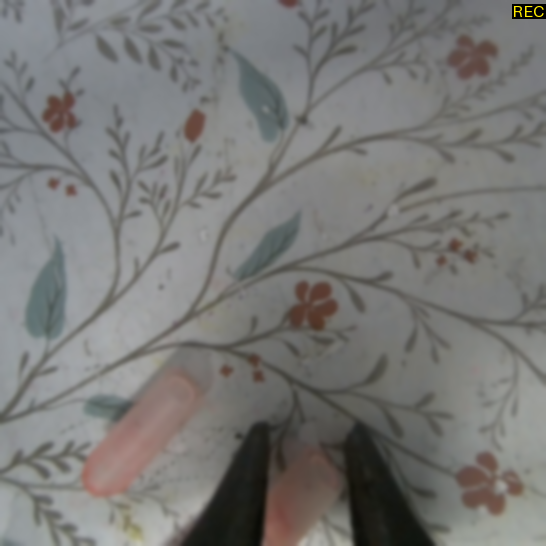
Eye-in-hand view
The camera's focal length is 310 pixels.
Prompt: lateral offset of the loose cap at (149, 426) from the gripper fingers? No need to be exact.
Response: 5 centimetres left.

